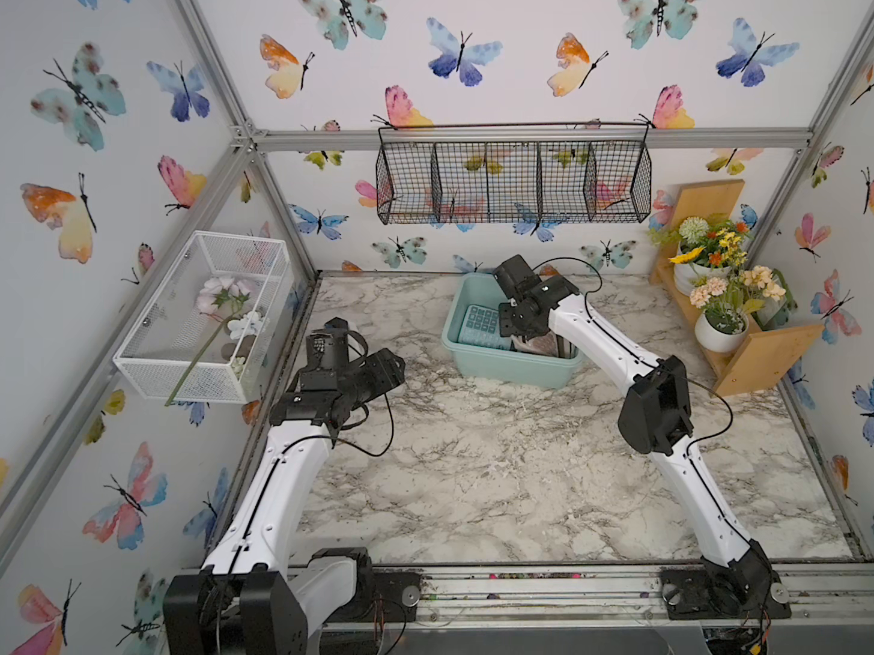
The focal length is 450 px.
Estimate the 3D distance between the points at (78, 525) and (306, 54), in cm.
83.6
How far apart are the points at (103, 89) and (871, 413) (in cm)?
136.0
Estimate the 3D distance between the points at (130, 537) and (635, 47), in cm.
117.6
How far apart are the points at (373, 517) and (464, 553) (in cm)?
18.2
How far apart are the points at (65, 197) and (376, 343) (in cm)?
60.3
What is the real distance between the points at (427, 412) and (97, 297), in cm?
58.0
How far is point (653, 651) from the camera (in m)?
0.713
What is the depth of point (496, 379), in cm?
101.8
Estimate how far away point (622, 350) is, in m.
0.649
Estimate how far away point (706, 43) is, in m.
0.842
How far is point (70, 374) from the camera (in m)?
0.573
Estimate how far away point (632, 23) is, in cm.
81.4
